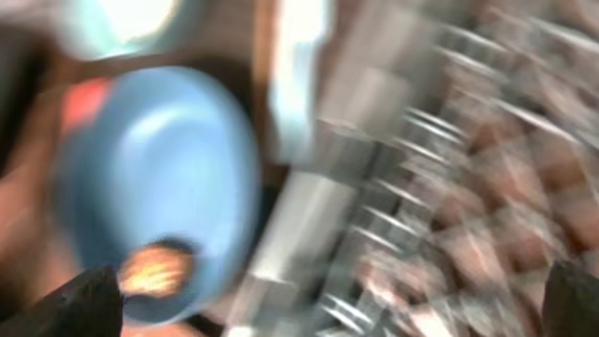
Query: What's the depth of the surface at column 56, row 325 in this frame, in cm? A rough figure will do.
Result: About 7 cm
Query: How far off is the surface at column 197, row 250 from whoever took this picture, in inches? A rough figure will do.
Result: About 17 in
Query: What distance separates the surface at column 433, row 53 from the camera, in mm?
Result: About 328 mm
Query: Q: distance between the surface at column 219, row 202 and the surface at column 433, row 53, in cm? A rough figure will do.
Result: About 21 cm
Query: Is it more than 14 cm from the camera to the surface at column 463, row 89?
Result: Yes
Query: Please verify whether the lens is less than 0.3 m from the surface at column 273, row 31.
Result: No
